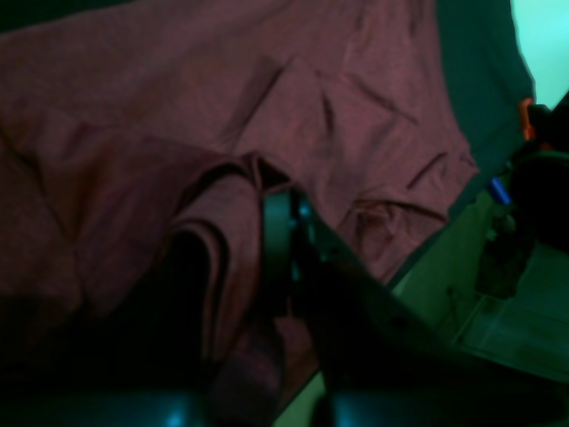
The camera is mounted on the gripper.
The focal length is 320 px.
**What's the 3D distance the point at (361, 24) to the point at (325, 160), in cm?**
11.5 cm

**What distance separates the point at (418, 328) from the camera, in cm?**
6.4 cm

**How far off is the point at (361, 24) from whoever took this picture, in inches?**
9.7 in

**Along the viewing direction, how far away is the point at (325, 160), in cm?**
21.3 cm

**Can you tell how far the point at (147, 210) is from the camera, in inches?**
4.9 in

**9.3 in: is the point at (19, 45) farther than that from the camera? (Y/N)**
N

